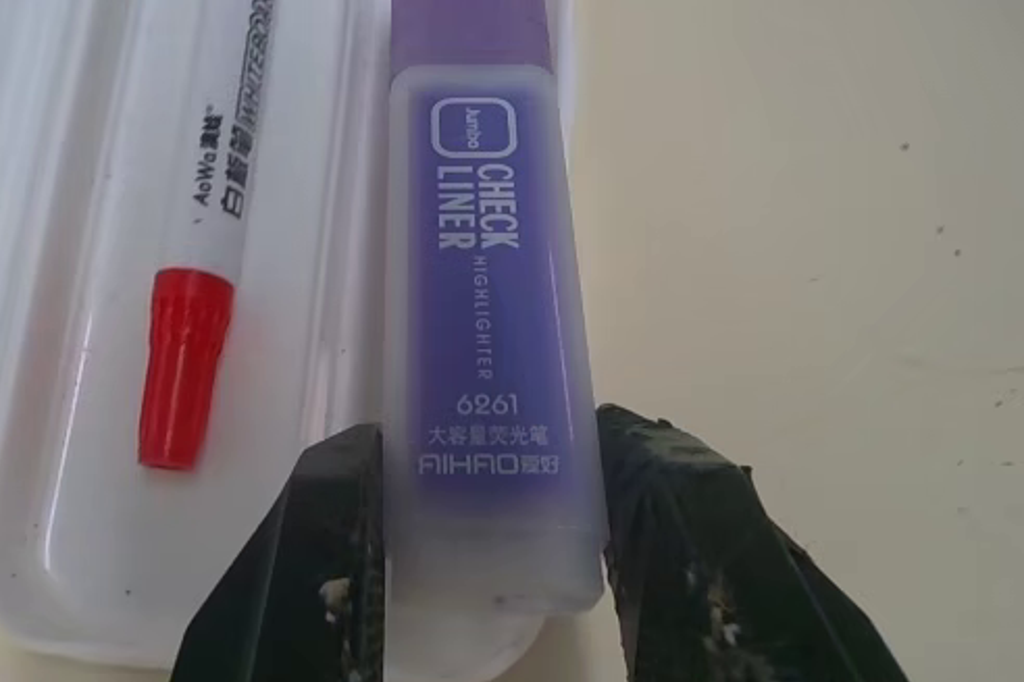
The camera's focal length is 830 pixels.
how long the small cap near (190, 300) is (centimetres)?
3.2
The small cap near (190, 300) — how wide is it in reality (centimetres)?
1.1
Next, the distance between the lilac marker near (496, 497) and the small cap near (190, 300). (in centimetres)
6.8
checking depth order, the red marker near (205, 248) or the lilac marker near (496, 497) nearer the camera?
lilac marker
